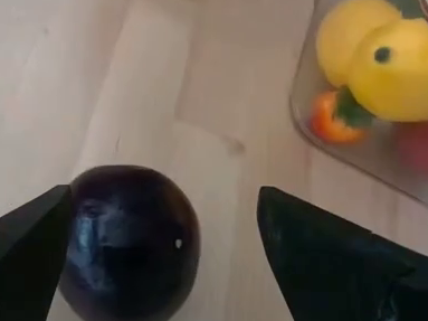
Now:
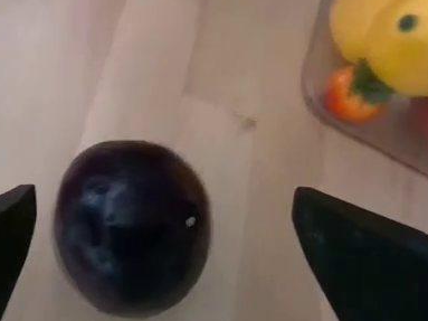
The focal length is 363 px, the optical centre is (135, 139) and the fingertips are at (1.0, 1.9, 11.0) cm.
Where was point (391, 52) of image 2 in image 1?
[370, 80]
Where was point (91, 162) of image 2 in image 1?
[86, 186]
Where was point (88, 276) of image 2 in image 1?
[83, 296]
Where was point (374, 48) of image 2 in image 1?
[355, 76]
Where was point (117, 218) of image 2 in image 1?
[110, 240]
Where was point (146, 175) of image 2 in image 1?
[137, 199]
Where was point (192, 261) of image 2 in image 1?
[180, 281]
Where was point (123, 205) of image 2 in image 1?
[115, 227]
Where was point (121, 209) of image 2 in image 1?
[113, 232]
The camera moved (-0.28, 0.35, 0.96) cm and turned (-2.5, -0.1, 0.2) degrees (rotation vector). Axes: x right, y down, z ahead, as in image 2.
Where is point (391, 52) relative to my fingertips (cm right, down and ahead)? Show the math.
Match in image 1: (370, 80)
Lens distortion: small
With the camera's turn undone = (370, 80) rotated by (2.5, 0.1, -0.2) degrees = (373, 63)
Disparity in x = 373 − 391 = -18 px
Pixels from centre = 373 − 135 = 238 px
Depth = (focal length × move right − pixels from centre × move ahead) / disparity = (363 × (-0.28) − 238 × 0.96) / (-18) = (-101.64 − 228.48) / (-18) = -330.12 / (-18) = 18.3 cm
Right of the camera ≈ 13.1 cm
Down from the camera ≈ -4.5 cm
Offset = (right, down, depth) − fingertips = (13.1, -4.5, 18.3) − (1.0, 1.9, 11.0) = (12.1, -6.4, 7.3) cm
Between the fingers? no
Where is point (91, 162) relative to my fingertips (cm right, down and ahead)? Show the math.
Match in image 1: (86, 186)
Lens distortion: small
With the camera's turn undone = (86, 186) rotated by (2.5, 0.1, -0.2) degrees = (87, 170)
Disparity in y = 170 − 162 = 8 px, too small to triangulate
Depth ≈ 13.4 cm
Right of the camera = (x − centre x) × depth / focal length = (91 − 135) × 13.4 / 363 = -1.6 cm
Down from the camera = (y − centre y) × depth / focal length = (162 − 139) × 13.4 / 363 = 0.8 cm
Offset = (right, down, depth) − fingertips = (-1.6, 0.8, 13.4) − (1.0, 1.9, 11.0) = (-2.6, -1.1, 2.4) cm
Between the fingers? no
